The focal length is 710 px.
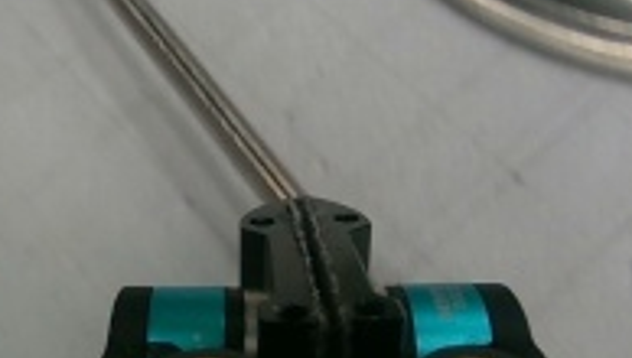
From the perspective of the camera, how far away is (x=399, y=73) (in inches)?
5.73

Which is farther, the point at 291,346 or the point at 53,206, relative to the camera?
the point at 53,206

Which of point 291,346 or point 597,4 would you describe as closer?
point 291,346

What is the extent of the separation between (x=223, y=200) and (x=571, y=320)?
6.4 centimetres

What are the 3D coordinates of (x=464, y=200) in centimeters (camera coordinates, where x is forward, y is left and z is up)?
(13.4, -2.7, -0.4)

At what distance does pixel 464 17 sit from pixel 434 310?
0.086 meters

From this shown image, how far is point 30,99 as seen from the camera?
0.459ft

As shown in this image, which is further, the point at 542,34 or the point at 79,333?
the point at 542,34

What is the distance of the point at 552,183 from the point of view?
0.136 metres

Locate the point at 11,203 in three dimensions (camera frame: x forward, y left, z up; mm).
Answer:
(130, 58, -5)

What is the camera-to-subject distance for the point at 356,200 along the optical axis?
13.3cm

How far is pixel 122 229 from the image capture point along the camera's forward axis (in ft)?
0.422

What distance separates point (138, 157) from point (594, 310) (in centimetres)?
8.6

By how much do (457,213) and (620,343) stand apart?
0.034 metres

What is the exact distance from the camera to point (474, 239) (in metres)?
0.131

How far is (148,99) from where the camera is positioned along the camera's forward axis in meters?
0.141

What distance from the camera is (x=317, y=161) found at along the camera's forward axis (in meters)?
0.136

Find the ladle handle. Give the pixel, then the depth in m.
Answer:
[187, 66], 0.145 m
